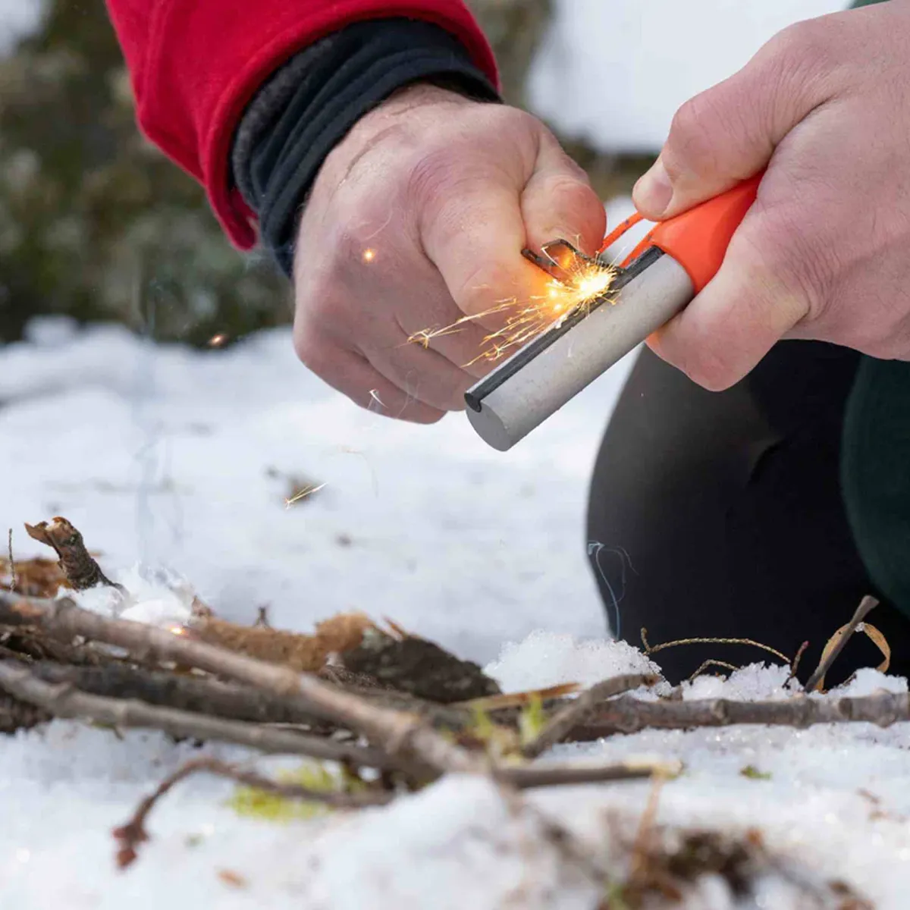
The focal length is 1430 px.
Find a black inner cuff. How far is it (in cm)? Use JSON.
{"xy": [334, 110], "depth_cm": 48.4}
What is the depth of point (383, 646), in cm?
27.7
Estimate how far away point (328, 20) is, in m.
0.487
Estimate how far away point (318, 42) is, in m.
0.495
